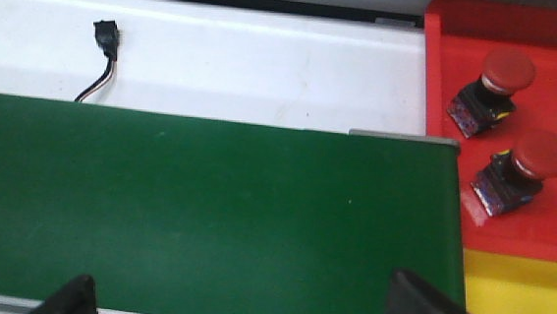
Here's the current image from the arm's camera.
<question>What's the sideways direction that gets the gripper in line with the red tray @ (464, 28)?</question>
<answer>Right</answer>
<question>Please indicate whether the gripper jaws are to the right or left of the red button @ (508, 67) in the image.</question>
<answer>Left</answer>
<question>Would advancing the gripper 300 mm along its pointing direction leave the fingertips short of the point level with the red tray @ (464, 28)?</question>
<answer>Yes</answer>
